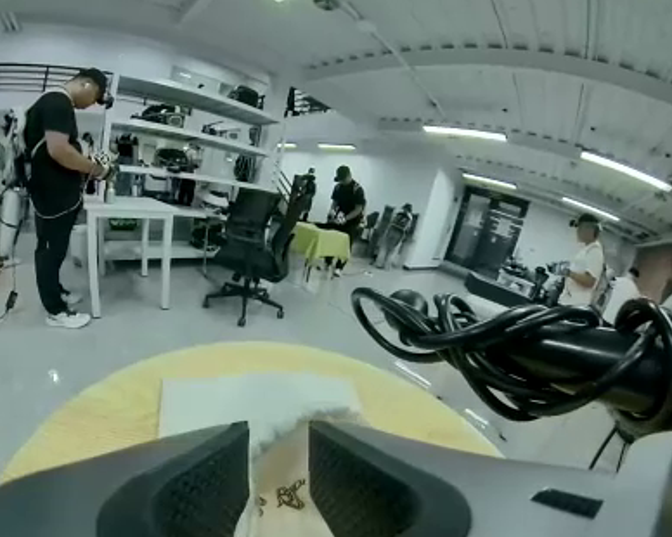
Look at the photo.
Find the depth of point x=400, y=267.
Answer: 634 cm.
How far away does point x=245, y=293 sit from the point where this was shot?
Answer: 204 cm.
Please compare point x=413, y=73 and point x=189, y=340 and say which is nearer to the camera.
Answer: Point x=189, y=340.
